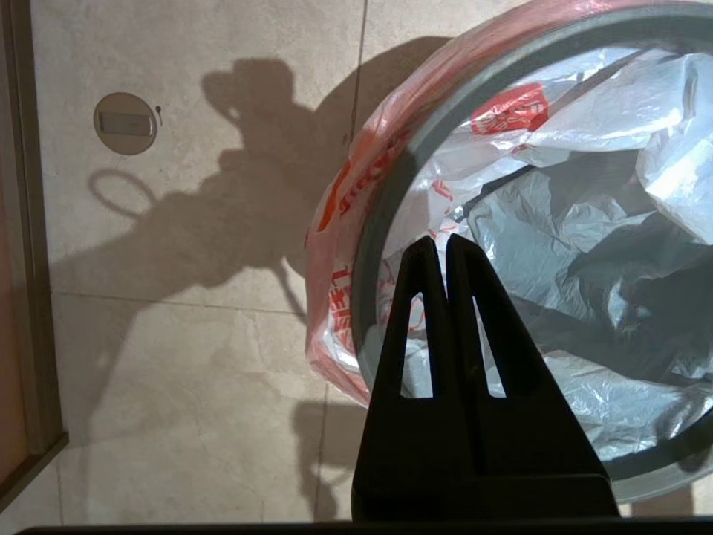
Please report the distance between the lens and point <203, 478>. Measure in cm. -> about 60.5 centimeters
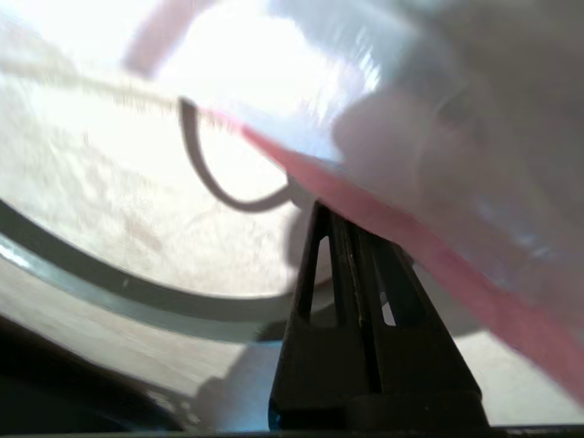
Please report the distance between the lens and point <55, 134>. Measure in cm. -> about 16.4 centimeters
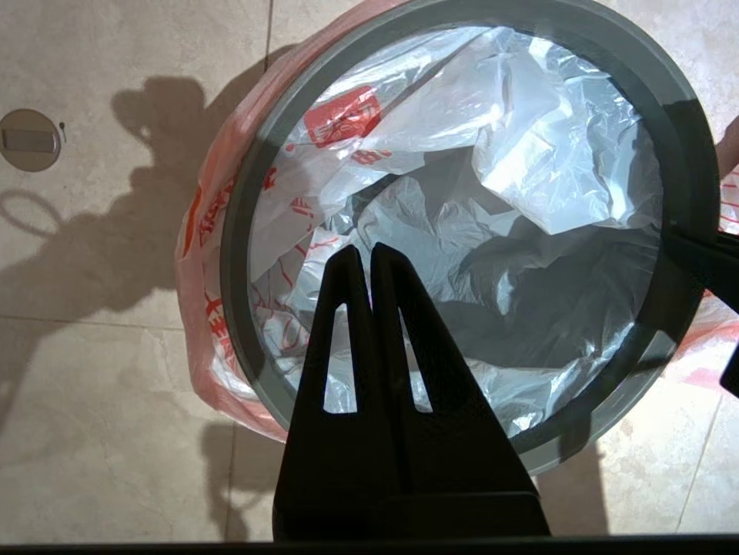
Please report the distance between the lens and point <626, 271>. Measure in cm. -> about 25.7 centimeters
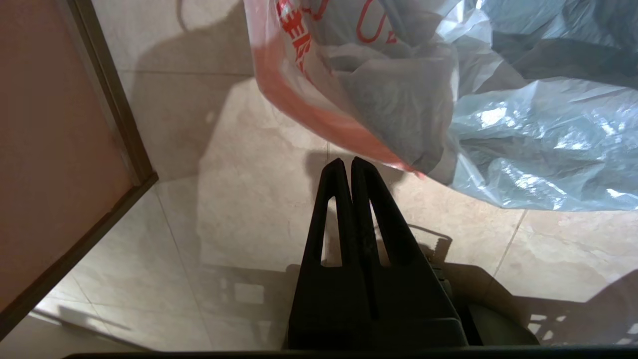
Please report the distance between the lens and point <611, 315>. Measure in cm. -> about 57.4 centimeters
